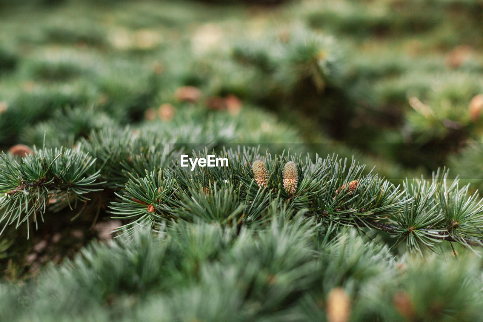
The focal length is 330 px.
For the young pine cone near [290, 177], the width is 1.7 centimetres.
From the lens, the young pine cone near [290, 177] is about 38.2 centimetres away.
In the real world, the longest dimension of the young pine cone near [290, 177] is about 3.8 centimetres.
